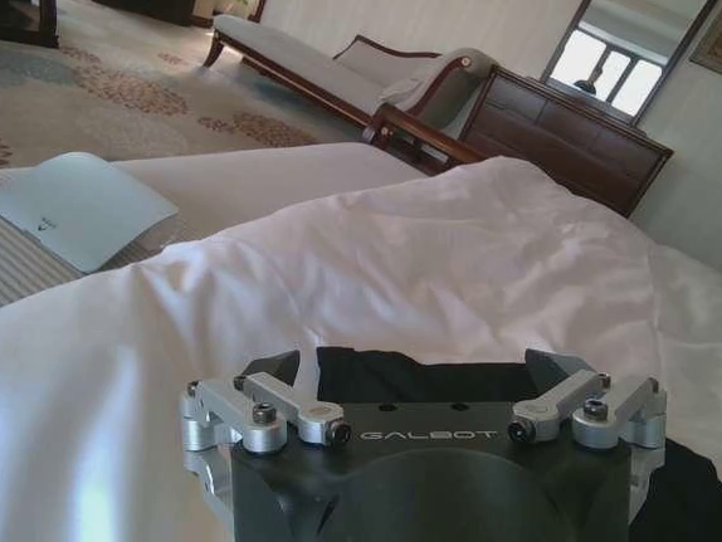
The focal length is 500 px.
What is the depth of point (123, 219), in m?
0.640
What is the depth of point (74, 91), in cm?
211.8
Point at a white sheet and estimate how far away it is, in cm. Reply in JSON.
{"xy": [478, 262], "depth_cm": 68.8}
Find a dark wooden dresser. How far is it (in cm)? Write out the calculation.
Position in the image: (604, 159)
Edges: (477, 103), (652, 182)
Size in the image = sqrt((652 - 477)**2 + (182 - 103)**2) = 192 px
Real size ~ 109.0 cm
Distance = focal length * real size / size in the image = 500 * 109.0 / 192 = 283.9 cm
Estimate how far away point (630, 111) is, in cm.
305.5
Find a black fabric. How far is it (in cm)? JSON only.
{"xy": [691, 507], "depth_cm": 39.7}
